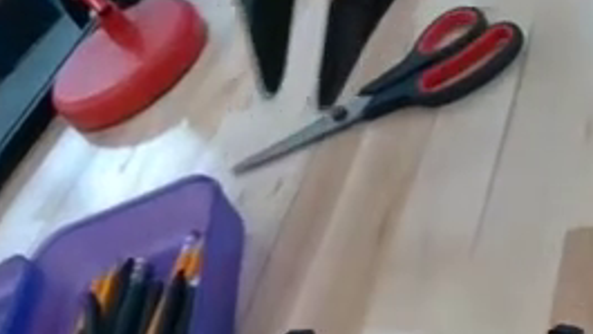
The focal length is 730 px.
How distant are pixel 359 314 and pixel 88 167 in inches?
12.63

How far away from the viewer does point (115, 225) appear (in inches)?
17.85

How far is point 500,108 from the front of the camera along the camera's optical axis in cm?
39.4

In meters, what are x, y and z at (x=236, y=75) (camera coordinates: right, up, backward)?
(-0.045, 0.069, -0.572)

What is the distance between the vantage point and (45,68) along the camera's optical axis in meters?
3.29

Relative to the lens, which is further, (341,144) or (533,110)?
(341,144)

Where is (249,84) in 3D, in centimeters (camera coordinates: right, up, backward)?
(-3.4, 6.0, -55.3)

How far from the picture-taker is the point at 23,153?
66.7 cm

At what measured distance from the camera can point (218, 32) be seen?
0.64 metres

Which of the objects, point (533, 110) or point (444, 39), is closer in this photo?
point (533, 110)

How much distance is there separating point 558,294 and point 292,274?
0.479 ft

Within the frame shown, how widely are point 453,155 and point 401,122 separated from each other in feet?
0.17

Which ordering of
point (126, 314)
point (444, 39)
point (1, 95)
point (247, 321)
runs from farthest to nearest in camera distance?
point (1, 95)
point (444, 39)
point (126, 314)
point (247, 321)

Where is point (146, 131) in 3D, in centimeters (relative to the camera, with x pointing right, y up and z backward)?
(-11.6, 2.7, -58.4)

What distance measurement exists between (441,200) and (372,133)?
0.274 feet

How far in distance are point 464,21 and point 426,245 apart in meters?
0.17

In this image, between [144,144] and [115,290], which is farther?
[144,144]

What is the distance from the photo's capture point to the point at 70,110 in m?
0.62

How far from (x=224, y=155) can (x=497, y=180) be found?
0.21 metres

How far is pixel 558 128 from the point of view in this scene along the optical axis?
362mm

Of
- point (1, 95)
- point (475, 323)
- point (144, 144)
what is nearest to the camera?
point (475, 323)

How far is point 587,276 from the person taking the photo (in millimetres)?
294

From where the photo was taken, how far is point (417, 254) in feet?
1.15
